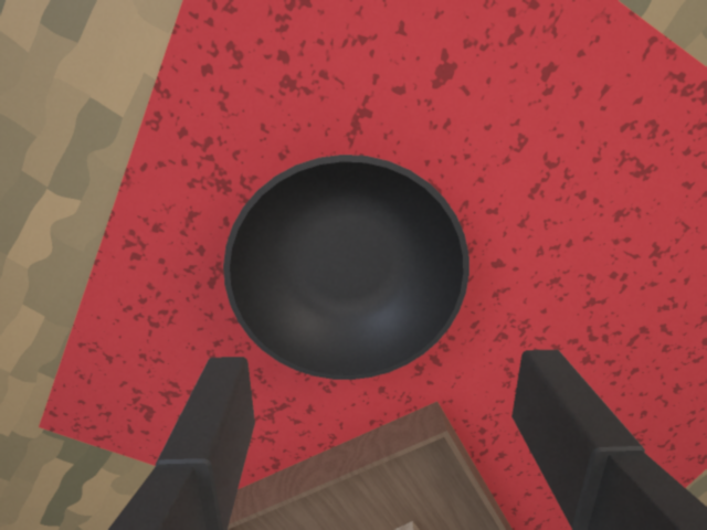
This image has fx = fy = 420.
Q1. Measure how far the bowl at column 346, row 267 is from the gripper's fingertips.
[A] 6.4 cm [B] 12.4 cm
A1. B

Q2. Measure how far the spot at column 486, row 300 is from the gripper's fingertips.
[A] 25.0 cm [B] 15.2 cm [C] 9.3 cm [D] 5.6 cm
A2. B

Q3. Measure how far the spot at column 324, row 31 is from the gripper's fingertips.
[A] 4.6 cm [B] 10.5 cm [C] 15.9 cm [D] 6.9 cm
A3. C

